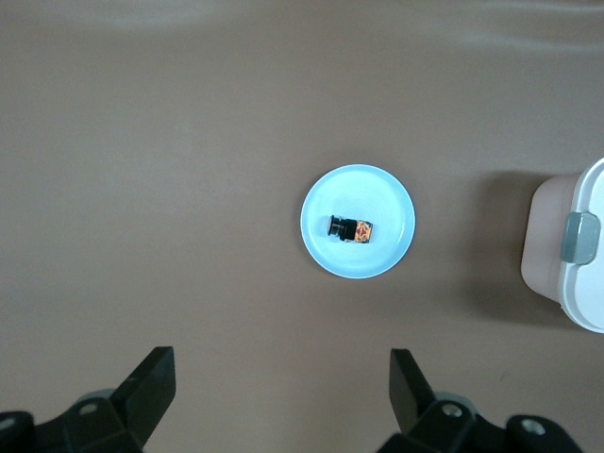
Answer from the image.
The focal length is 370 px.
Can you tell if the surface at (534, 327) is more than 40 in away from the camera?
No
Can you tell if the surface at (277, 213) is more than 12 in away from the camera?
Yes
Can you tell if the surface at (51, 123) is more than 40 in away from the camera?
No
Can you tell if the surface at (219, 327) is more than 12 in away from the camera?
Yes
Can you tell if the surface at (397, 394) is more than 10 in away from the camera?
No
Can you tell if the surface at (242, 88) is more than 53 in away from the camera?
No
